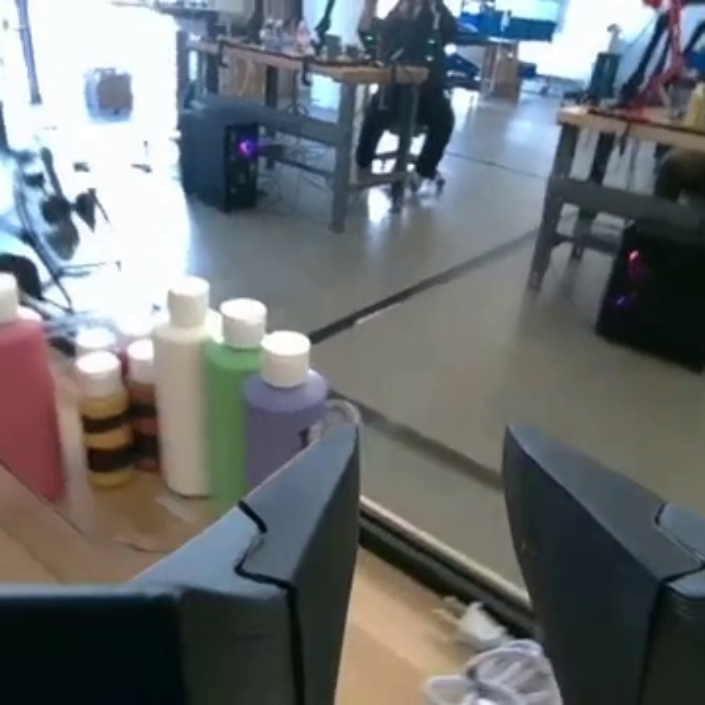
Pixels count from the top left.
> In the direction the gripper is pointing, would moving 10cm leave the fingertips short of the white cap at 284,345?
yes
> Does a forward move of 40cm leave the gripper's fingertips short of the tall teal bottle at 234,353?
no
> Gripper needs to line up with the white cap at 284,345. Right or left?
left
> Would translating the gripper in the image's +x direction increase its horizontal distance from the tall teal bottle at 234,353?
yes
